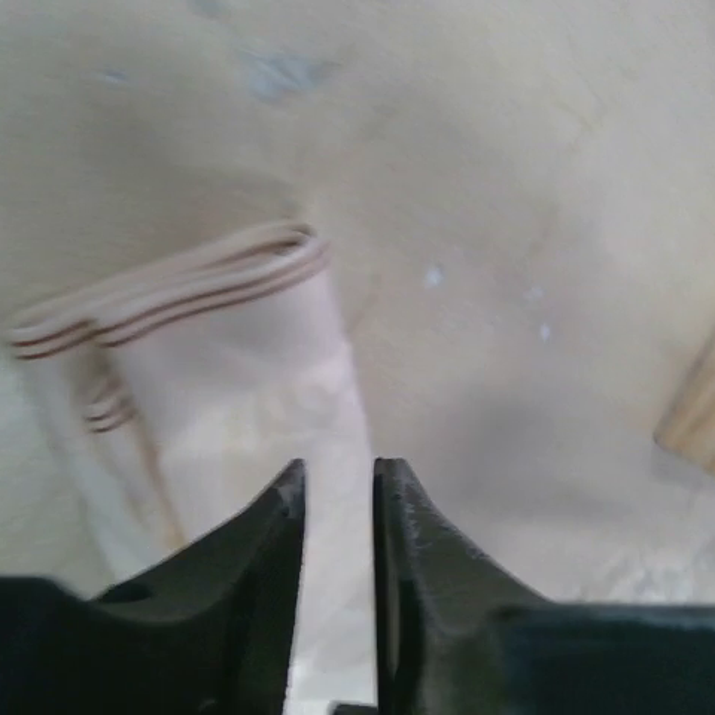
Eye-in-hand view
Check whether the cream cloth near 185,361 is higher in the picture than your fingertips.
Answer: Yes.
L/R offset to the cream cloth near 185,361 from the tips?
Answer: 4.5 centimeters left or so.
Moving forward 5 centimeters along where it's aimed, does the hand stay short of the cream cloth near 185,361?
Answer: No.
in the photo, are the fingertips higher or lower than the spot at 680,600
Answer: The fingertips are higher in the photo.
